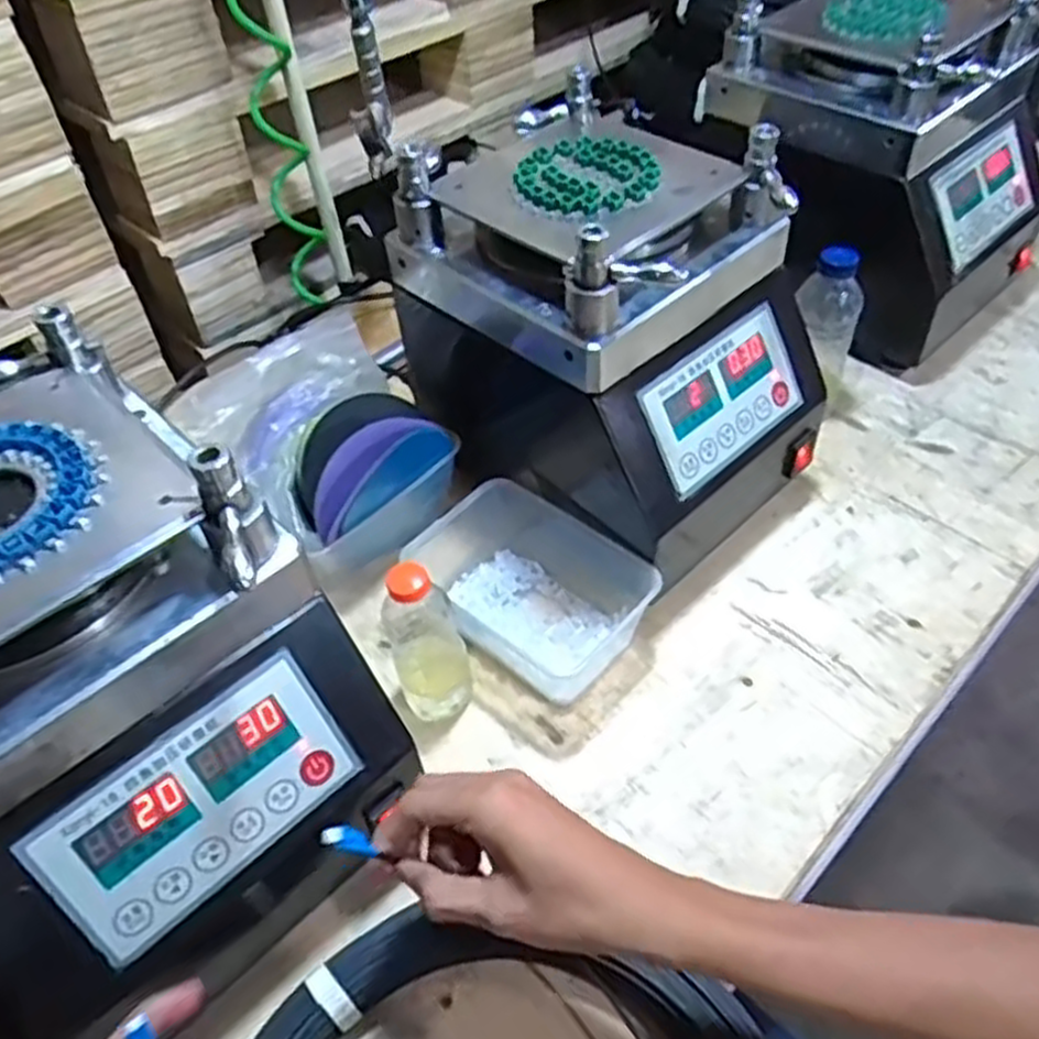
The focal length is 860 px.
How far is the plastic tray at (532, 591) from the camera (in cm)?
66.7
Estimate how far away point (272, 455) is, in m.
0.646
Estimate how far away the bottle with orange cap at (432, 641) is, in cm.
60.0
